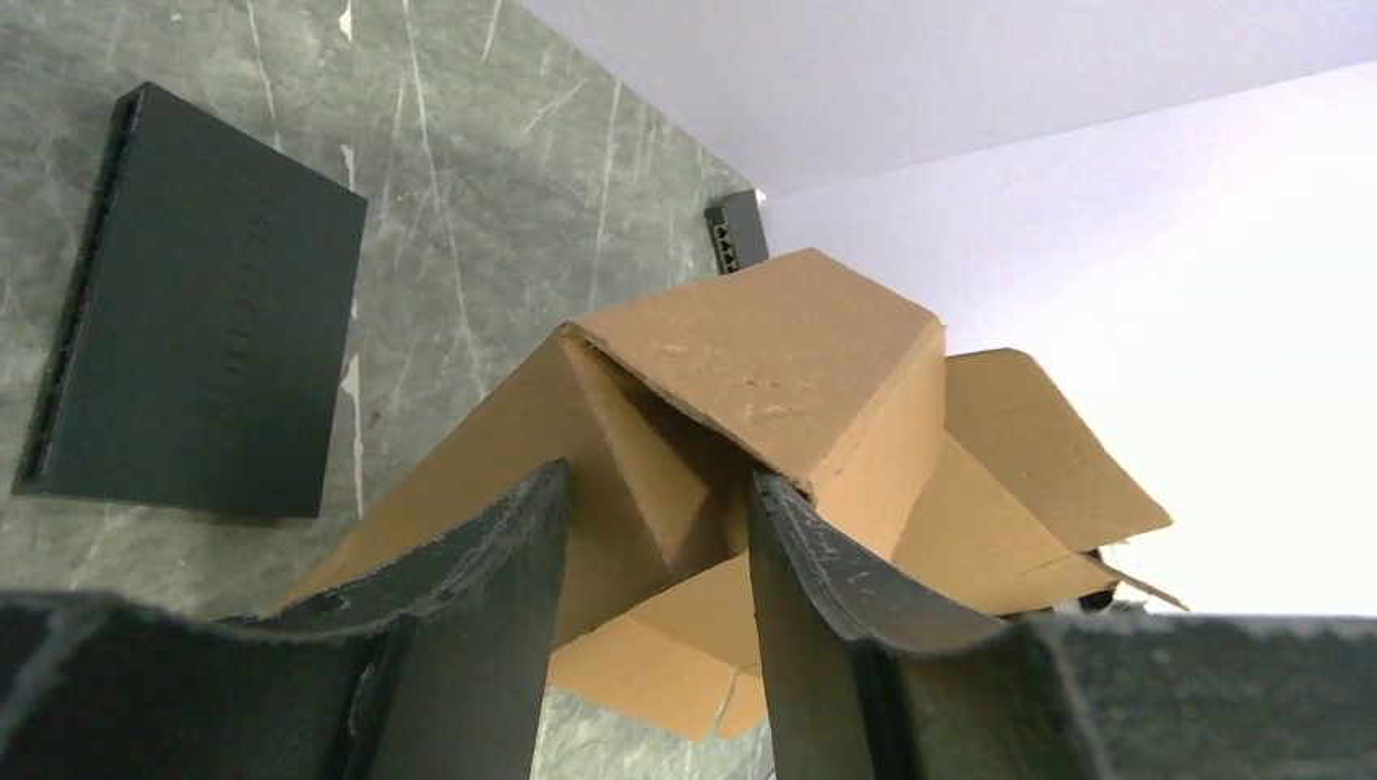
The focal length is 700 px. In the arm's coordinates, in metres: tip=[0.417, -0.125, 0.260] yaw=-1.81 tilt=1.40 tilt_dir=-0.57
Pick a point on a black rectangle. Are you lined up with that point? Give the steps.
Black rectangle: at (184, 415)
Going straight down, the gripper lands at: (630, 479)
Offset right in the picture ≈ 0.007 m, ignoring height (the point only appears left of the landing spot because of the viewpoint)
Offset up in the picture ≈ 0.043 m
Picture right, in the arm's axes = (cos(yaw), sin(yaw)) = (cos(-1.81), sin(-1.81)) = (-0.237, -0.972)
Picture up, in the arm's axes = (-sin(yaw), cos(yaw)) = (0.972, -0.237)
Move = offset right × picture right + offset up × picture up = 0.007 × (-0.237, -0.972) + 0.043 × (0.972, -0.237) = (0.040, -0.017) m
Target = tip + move = (0.417, -0.125) + (0.040, -0.017) = (0.457, -0.142) m
Distance to move = √(0.040² + (-0.017)²) = 0.043 m
Lined up (within 0.02 m)? 0.043 ≥ 0.02, so no
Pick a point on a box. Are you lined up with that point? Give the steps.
Box: at (1001, 520)
Going straight down, the gripper lands at: (630, 479)
Offset right in the picture ≈ 0.264 m
Offset up in the picture ≈ 0.021 m, ignoring height (the point only appears below the landing spot because of the viewpoint)
Picture right, in the arm's axes = (cos(yaw), sin(yaw)) = (cos(-1.81), sin(-1.81)) = (-0.237, -0.972)
Picture up, in the arm's axes = (-sin(yaw), cos(yaw)) = (0.972, -0.237)
Move = offset right × picture right + offset up × picture up = 0.264 × (-0.237, -0.972) + 0.021 × (0.972, -0.237) = (-0.042, -0.262) m
Target = tip + move = (0.417, -0.125) + (-0.042, -0.262) = (0.375, -0.387) m
Distance to move = √((-0.042)² + (-0.262)²) = 0.265 m
Lined up (within 0.02 m)? 0.265 ≥ 0.02, so no
